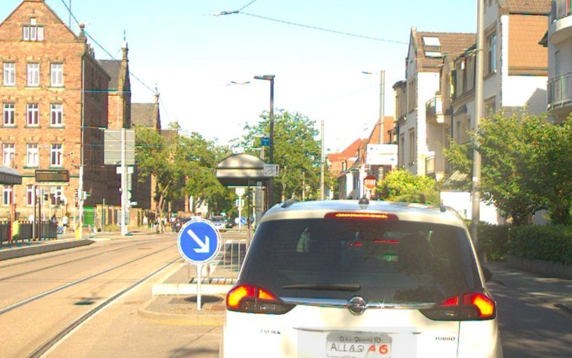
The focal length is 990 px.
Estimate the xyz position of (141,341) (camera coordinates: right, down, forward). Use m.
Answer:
(-1.80, 1.93, 12.38)

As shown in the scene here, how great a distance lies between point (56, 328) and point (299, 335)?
28.4ft

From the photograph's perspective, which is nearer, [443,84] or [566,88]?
[566,88]

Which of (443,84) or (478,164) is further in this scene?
(443,84)

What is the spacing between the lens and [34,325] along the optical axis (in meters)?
14.1

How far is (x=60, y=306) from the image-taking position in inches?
678

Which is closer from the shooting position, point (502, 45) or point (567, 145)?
point (567, 145)

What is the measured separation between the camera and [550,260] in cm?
2685

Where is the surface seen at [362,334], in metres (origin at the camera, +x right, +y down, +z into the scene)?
(0.45, 0.87, 5.81)

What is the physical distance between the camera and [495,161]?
34.9 m

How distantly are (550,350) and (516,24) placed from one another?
131 feet

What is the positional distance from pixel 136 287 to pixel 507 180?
17.0m

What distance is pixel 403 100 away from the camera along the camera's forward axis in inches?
2926

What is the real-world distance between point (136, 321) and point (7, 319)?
2.11 metres

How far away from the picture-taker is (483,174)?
35.7 metres

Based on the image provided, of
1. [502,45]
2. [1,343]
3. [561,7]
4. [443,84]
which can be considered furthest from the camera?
[443,84]

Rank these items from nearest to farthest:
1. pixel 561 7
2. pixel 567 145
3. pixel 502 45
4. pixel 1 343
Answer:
pixel 1 343, pixel 567 145, pixel 561 7, pixel 502 45

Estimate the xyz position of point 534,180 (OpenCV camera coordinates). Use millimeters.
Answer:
(7650, 32, 30446)

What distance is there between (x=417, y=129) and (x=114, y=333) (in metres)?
55.8

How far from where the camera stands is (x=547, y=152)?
29002 millimetres

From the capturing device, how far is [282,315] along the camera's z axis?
19.2 ft

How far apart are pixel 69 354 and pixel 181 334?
6.92 ft

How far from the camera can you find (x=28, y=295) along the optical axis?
63.3ft
